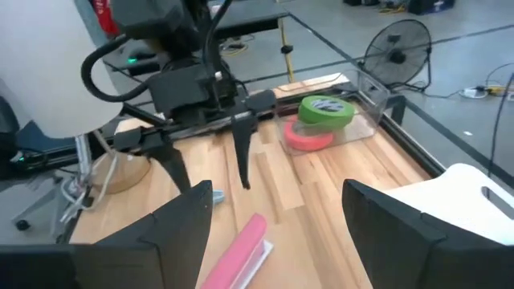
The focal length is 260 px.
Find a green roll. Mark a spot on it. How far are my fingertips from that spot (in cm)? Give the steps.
Where the fingertips would meet: at (279, 190), depth ~ 10.9 cm
Green roll: at (325, 111), depth ~ 58.3 cm
Forward = object depth - fingertip depth = 58.3 - 10.9 = 47.4 cm
Right of the fingertips ~ 14.8 cm
Down from the fingertips ~ -9.6 cm
Straight-line distance = sqrt(forward**2 + right**2 + down**2) = sqrt(47.4**2 + 14.8**2 + (-9.6)**2) = 50.6 cm
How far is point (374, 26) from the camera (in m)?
3.635
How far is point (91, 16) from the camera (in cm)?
396.6
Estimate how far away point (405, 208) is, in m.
0.077
